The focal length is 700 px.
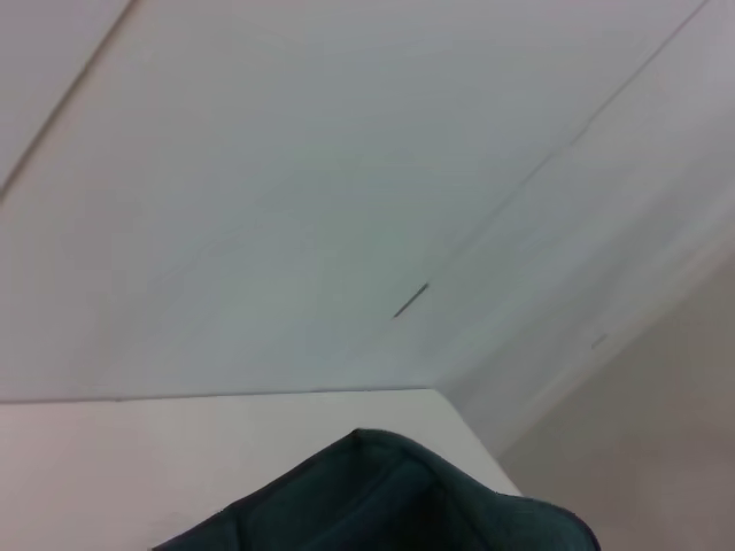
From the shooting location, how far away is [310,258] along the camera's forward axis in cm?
45.3

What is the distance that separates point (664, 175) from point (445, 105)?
0.432 m

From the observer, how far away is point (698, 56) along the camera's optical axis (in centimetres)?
56.8

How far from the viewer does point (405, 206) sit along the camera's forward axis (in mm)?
473

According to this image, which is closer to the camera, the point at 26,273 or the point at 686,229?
the point at 26,273

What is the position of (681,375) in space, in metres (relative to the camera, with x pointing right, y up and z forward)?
(0.685, -0.206, 1.503)

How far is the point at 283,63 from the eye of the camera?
0.313 metres

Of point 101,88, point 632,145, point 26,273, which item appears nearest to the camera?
point 101,88

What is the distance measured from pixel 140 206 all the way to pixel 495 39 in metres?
0.213

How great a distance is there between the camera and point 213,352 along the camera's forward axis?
47.2cm

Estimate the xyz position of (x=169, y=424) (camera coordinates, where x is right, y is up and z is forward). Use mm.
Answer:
(-126, -96, 467)

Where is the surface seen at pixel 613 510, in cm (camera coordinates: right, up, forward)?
(56.1, -51.0, 155.9)

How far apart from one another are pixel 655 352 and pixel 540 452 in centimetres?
34.5

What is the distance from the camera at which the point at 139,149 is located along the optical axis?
303 millimetres

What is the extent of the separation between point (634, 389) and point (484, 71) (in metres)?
1.304

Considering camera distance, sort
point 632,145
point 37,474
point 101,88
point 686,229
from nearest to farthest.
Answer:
point 101,88 → point 37,474 → point 632,145 → point 686,229

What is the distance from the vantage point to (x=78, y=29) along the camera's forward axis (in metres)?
0.246

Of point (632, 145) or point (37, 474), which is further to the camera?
point (632, 145)

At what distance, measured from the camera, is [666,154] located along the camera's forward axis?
70.1 centimetres

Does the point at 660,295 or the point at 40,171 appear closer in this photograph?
the point at 40,171

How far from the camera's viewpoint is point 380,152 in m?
0.408

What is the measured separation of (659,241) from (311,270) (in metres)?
0.659

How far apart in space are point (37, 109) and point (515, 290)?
0.572m
